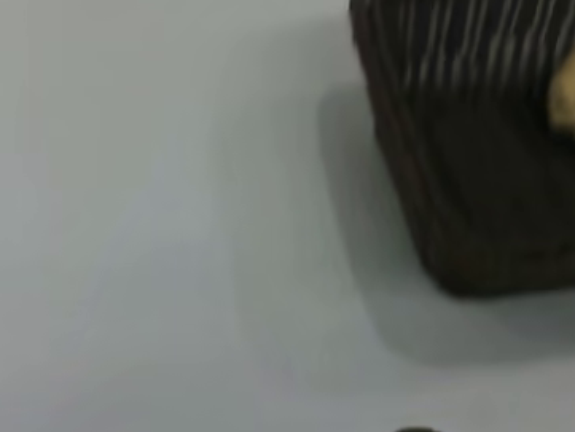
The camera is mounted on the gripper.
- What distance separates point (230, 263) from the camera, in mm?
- ~525 millimetres.
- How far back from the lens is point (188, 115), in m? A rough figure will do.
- ~0.58 metres.
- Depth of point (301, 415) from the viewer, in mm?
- ~477 millimetres.
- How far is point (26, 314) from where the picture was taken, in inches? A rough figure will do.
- ~20 inches.
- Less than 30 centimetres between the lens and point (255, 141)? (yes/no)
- No.
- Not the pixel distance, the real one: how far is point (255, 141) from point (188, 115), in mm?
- ~44 millimetres.
